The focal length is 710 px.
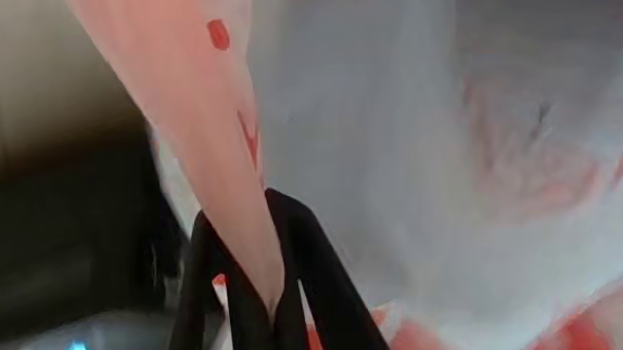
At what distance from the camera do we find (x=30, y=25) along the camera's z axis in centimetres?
51.1

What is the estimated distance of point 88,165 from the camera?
1.819 ft

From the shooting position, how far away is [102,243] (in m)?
0.407

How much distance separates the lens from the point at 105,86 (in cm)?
56.6

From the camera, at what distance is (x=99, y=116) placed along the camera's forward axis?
1.930 ft

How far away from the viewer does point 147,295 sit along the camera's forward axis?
378 millimetres

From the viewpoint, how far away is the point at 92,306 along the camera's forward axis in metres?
0.374

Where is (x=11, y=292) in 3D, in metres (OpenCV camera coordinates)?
(-0.184, 0.071, 0.407)

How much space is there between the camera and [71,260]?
40.5 centimetres

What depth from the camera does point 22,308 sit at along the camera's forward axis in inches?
15.49
